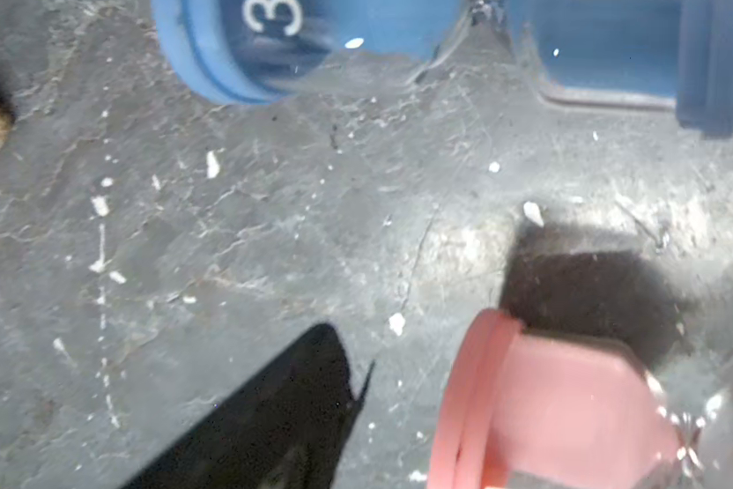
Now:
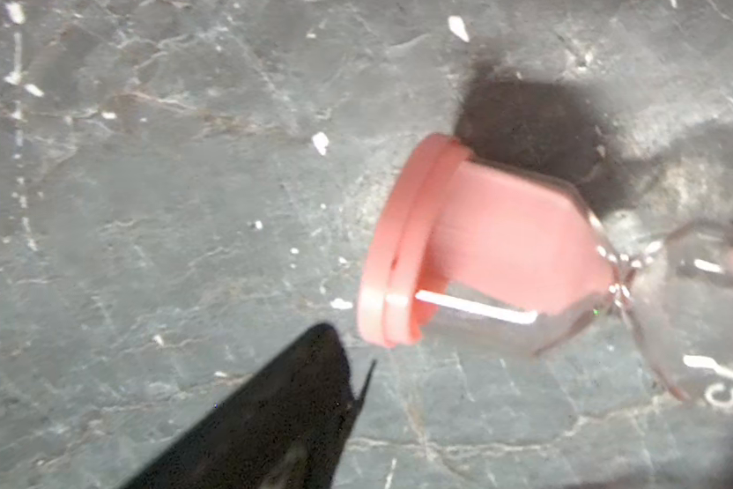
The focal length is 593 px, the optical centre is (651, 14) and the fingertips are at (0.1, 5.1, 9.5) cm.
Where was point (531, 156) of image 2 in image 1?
[608, 333]
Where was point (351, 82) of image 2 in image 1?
[427, 266]
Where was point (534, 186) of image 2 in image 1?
[592, 354]
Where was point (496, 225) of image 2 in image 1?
[558, 405]
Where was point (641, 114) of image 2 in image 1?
[721, 292]
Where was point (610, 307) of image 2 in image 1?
[679, 477]
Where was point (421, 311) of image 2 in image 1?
out of view
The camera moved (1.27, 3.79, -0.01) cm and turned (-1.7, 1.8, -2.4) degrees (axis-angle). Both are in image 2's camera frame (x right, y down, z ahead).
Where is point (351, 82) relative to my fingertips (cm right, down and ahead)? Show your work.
Same point in image 1: (427, 266)
Lens distortion: small, but non-square pixels can throw off triangulation
Estimated depth ≈ 15.6 cm
Right of the camera = (x − centre x) × depth ÷ focal length = (351 − 651) × 15.6 ÷ 593 = -7.9 cm
Down from the camera = (y − centre y) × depth ÷ focal length = (82 − 14) × 15.6 ÷ 593 = 1.8 cm
Offset = (right, down, depth) − fingertips = (-7.9, 1.8, 15.6) − (0.1, 5.1, 9.5) = (-8.0, -3.3, 6.1) cm
Would closing now pinch that exact spot? no
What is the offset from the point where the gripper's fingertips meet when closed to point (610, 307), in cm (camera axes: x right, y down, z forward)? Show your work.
Same point in image 1: (679, 477)
Lens distortion: small
Corrected for the turn = (679, 477) rotated by (1.7, -1.8, 2.4) degrees = (641, 449)
Shift in y = 449 − 307 = 142 px
Pixels from centre = 449 − 14 = 435 px
Depth = (focal length × move down − pixels from centre × move ahead) ÷ shift = (593 × 3.79 − 435 × (-0.01)) ÷ 142 = (2247.47 − (-4.35)) ÷ 142 = 2251.82 ÷ 142 = 15.9 cm
Right of the camera ≈ -1.1 cm
Down from the camera ≈ 7.3 cm
Offset = (right, down, depth) − fingertips = (-1.1, 7.3, 15.9) − (0.1, 5.1, 9.5) = (-1.2, 2.2, 6.4) cm
Would closing now pinch that exact spot? no
